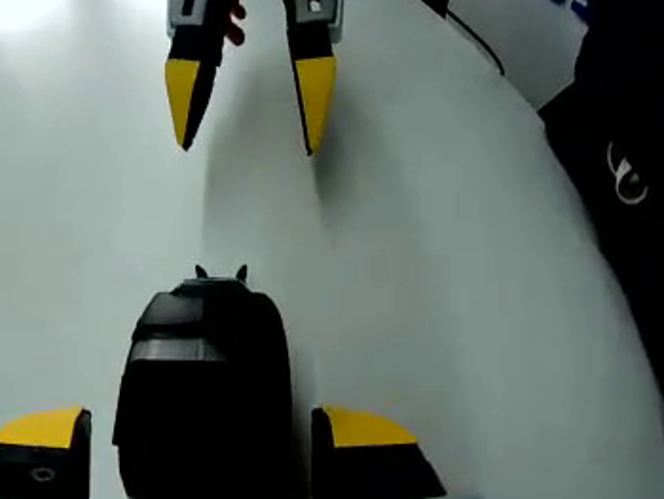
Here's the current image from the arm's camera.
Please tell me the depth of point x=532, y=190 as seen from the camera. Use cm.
The depth is 29.3 cm.

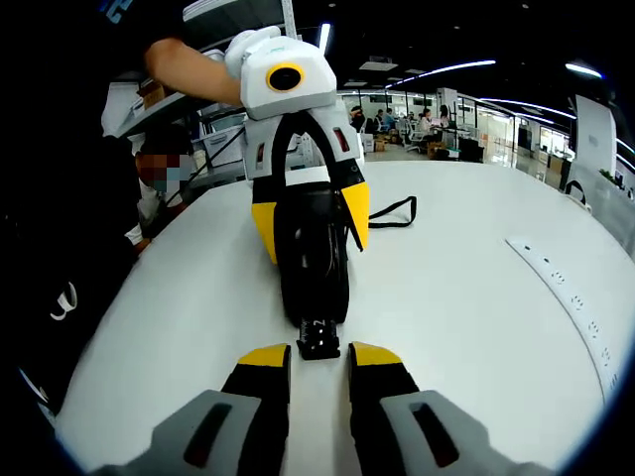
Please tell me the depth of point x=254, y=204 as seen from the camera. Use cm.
The depth is 15.4 cm.

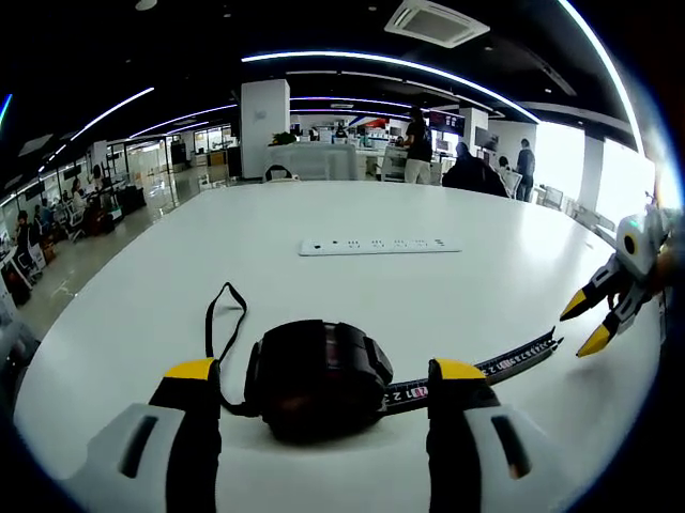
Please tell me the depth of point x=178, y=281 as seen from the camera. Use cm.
The depth is 27.3 cm.

